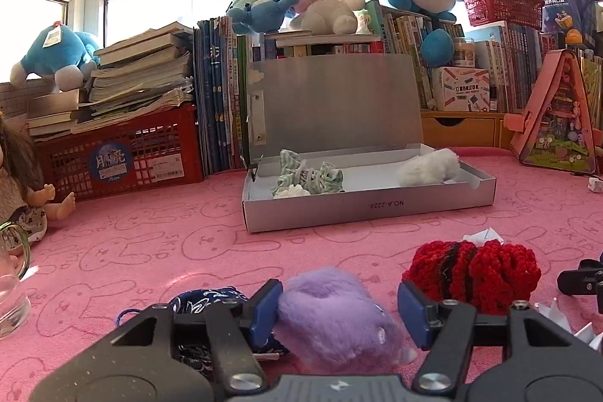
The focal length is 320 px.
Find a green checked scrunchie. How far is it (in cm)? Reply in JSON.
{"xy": [325, 179], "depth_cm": 36.7}
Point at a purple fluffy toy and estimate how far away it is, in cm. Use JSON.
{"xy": [330, 322], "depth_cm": 11.6}
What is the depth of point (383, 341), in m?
0.120
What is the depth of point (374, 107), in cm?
55.8
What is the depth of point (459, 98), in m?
0.604
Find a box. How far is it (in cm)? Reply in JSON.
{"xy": [461, 89], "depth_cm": 59.8}
